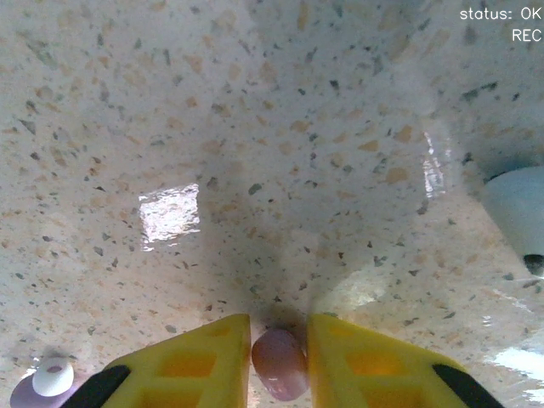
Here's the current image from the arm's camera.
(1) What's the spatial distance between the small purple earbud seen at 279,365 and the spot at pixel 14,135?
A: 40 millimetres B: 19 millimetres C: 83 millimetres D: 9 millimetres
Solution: C: 83 millimetres
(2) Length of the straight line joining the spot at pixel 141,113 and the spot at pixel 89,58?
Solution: 13 millimetres
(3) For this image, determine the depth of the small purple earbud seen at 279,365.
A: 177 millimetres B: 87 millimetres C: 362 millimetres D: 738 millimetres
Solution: B: 87 millimetres
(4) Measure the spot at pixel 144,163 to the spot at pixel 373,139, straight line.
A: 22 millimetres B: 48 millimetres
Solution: B: 48 millimetres
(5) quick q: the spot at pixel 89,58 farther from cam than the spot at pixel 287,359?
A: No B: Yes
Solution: A: No
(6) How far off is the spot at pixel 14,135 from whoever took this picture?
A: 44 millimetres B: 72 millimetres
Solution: B: 72 millimetres
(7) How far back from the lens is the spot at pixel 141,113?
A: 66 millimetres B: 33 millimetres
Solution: A: 66 millimetres
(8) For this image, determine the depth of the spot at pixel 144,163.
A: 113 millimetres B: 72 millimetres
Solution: B: 72 millimetres
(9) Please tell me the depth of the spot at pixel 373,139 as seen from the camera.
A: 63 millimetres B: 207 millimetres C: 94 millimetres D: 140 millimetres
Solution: A: 63 millimetres
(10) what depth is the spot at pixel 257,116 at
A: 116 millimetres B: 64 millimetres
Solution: B: 64 millimetres
